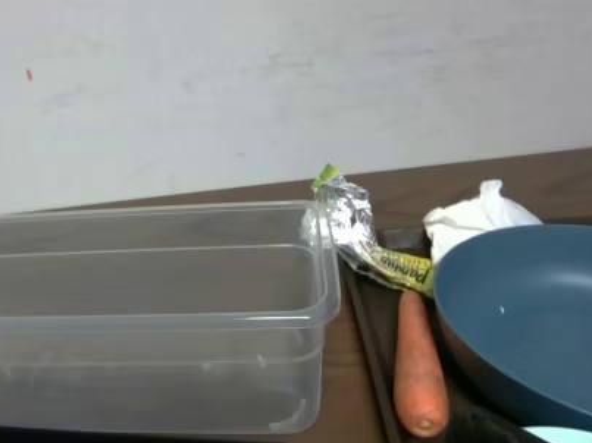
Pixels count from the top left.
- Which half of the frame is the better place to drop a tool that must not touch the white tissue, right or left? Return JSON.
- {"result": "left"}
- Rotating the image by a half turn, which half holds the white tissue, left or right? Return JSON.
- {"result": "left"}
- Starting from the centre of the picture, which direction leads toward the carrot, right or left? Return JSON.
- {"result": "right"}
